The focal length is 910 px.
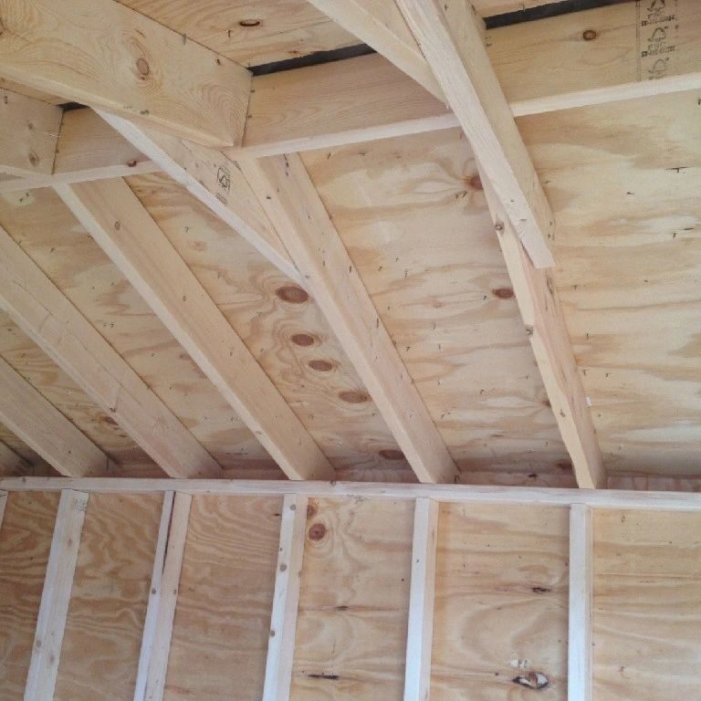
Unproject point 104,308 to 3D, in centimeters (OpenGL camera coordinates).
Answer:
(-76, 13, -280)

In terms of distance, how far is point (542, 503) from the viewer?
2.59 m

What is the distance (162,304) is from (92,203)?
1.11 feet

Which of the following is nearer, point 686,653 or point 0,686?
point 686,653

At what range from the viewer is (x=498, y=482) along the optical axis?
278 cm

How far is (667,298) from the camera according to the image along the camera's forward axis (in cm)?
211

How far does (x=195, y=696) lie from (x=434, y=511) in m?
1.01

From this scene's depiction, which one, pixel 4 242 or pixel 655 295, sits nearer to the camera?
pixel 655 295

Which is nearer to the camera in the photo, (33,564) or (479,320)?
(479,320)

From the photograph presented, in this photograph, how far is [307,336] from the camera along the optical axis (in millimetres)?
2590

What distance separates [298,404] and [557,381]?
3.13 ft

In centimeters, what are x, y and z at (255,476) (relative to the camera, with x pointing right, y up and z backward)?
(-33, -44, -314)

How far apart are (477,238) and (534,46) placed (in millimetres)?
608

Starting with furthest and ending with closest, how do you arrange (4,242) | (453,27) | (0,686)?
(0,686) → (4,242) → (453,27)

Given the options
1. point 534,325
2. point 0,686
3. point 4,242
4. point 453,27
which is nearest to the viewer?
point 453,27

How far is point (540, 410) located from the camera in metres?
2.52

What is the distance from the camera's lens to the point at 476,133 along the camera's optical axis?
5.14 feet

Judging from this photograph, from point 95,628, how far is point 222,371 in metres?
1.22

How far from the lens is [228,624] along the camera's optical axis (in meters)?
2.96

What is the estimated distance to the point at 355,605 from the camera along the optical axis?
2797 mm

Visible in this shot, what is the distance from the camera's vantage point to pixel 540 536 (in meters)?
2.63

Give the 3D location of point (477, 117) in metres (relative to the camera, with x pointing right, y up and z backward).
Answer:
(0.21, 0.39, -1.52)

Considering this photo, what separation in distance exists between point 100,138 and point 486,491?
142 centimetres
